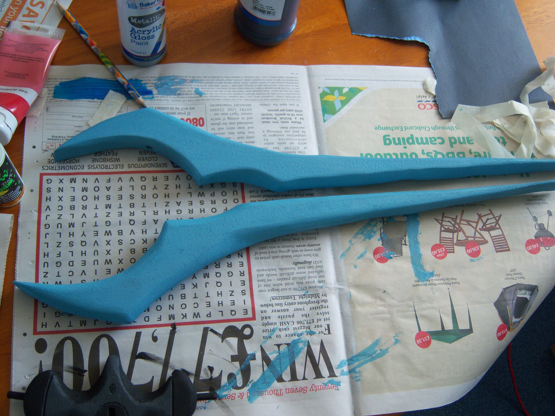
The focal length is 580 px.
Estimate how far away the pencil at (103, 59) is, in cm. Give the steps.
Edges: (57, 2), (145, 107)
Real span across the line of sight ≈ 14.3 cm
Span in pixels = √((145 - 57)² + (107 - 2)²) = 137 px
Depth = focal length × real span / span in pixels = 580 × 14.3 / 137 = 60.5 cm
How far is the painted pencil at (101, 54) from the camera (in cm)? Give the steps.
Edges: (57, 2), (145, 106)
Real span across the line of sight ≈ 14.3 cm
Span in pixels = √((145 - 57)² + (106 - 2)²) = 136 px
Depth = focal length × real span / span in pixels = 580 × 14.3 / 136 = 61.0 cm
